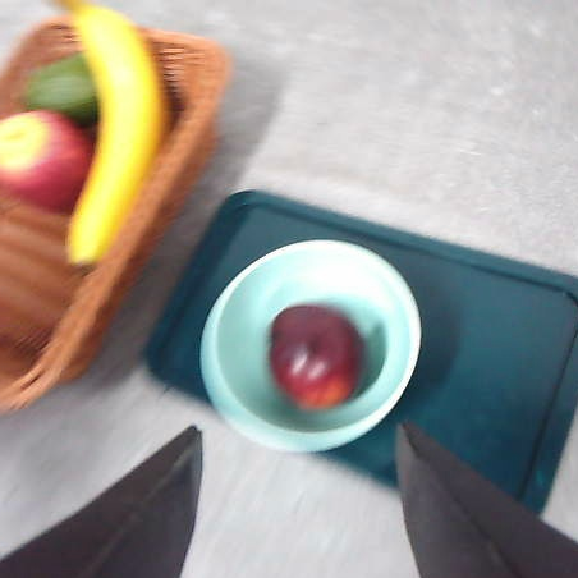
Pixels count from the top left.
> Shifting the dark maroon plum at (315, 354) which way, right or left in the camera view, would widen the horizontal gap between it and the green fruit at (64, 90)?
right
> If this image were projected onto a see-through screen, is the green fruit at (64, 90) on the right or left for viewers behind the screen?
right
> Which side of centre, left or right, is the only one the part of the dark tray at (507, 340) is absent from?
left
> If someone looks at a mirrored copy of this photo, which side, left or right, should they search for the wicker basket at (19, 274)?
right
